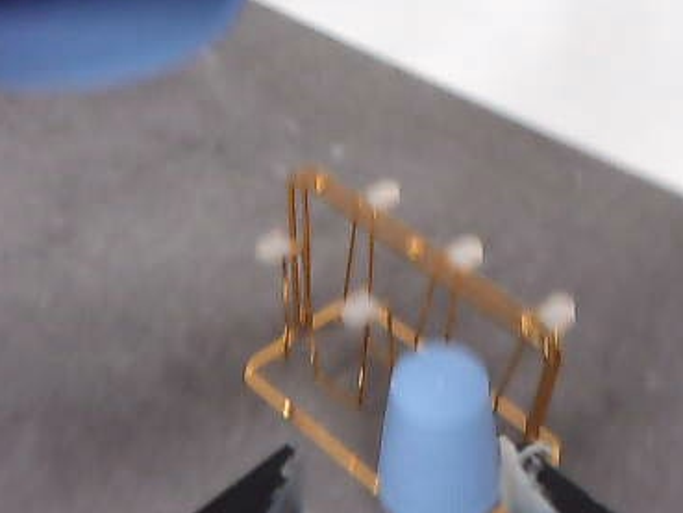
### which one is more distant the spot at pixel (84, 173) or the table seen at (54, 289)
the spot at pixel (84, 173)

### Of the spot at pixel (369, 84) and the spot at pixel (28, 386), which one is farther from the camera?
the spot at pixel (369, 84)

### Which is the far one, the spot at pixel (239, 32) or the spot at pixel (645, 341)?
the spot at pixel (239, 32)

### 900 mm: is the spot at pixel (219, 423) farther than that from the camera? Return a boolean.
false

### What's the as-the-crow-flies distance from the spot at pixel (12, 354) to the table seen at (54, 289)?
72 mm

